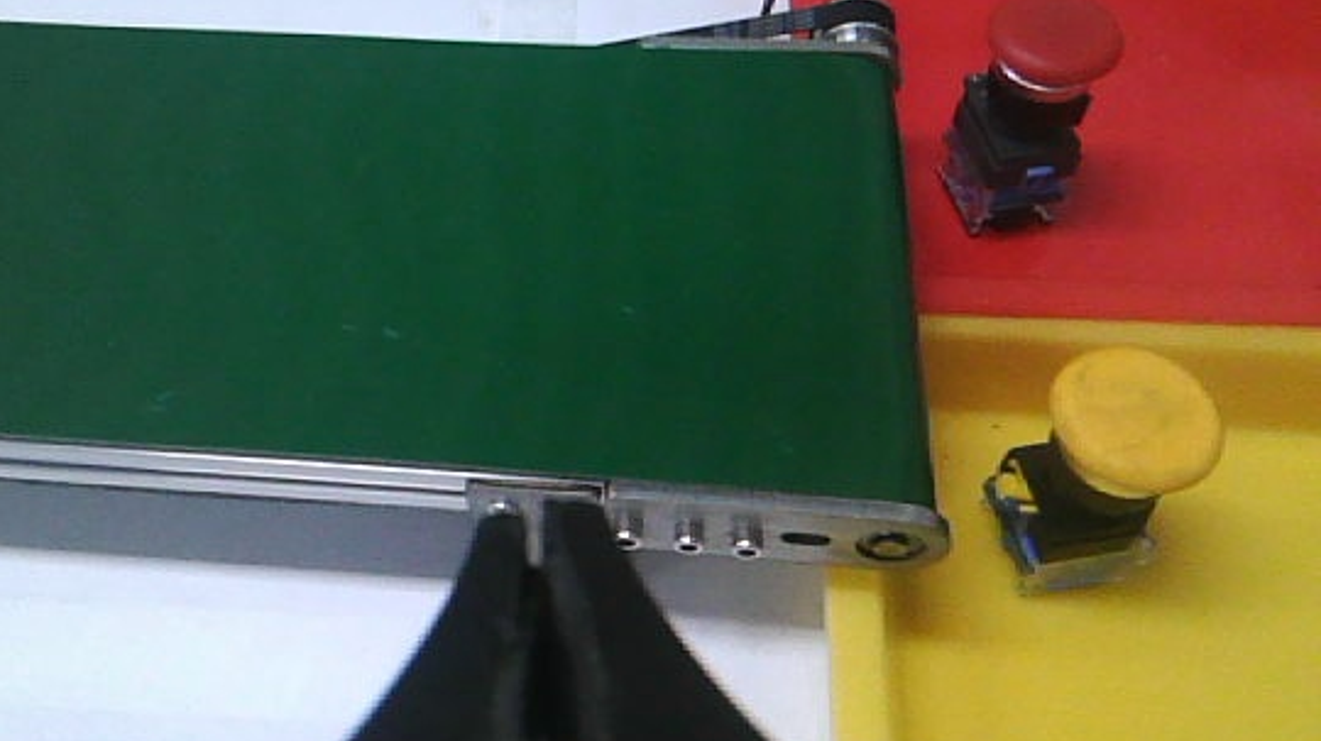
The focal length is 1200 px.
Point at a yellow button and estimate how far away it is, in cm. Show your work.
Position in the image: (1138, 426)
Endpoints: (1060, 441), (1210, 398)
Size in the image = sqrt((1210 - 1060)^2 + (441 - 398)^2) = 156 px
Physical size: about 3.6 cm
Depth = focal length * physical size / size in the image = 1200 * 3.6 / 156 = 27.7 cm
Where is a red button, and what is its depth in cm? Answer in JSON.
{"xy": [1058, 40], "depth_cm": 35.4}
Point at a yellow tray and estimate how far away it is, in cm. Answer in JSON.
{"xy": [1116, 732], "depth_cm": 31.2}
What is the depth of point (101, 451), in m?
0.302
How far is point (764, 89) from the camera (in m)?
0.360
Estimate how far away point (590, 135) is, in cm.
35.2
